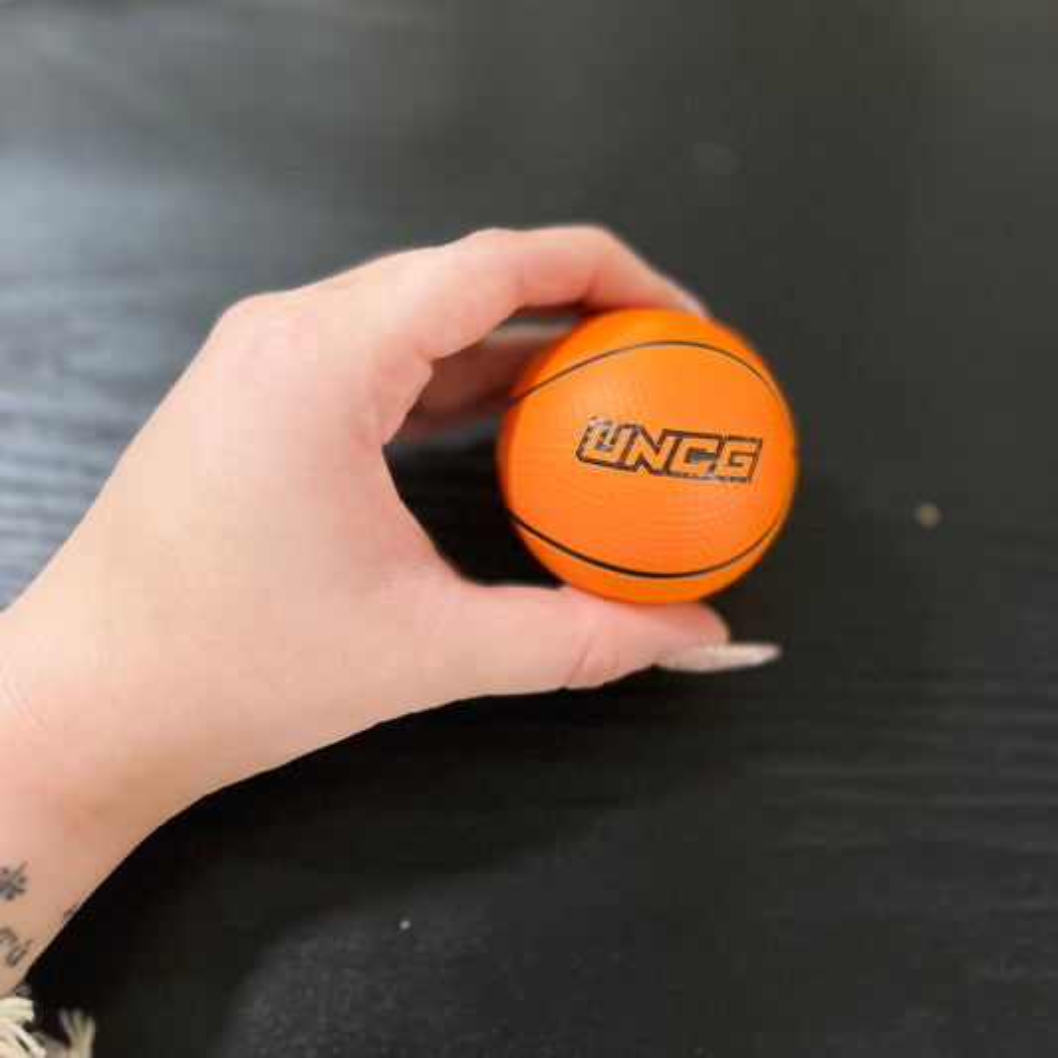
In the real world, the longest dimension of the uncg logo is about four centimetres.
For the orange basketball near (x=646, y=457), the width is six centimetres.
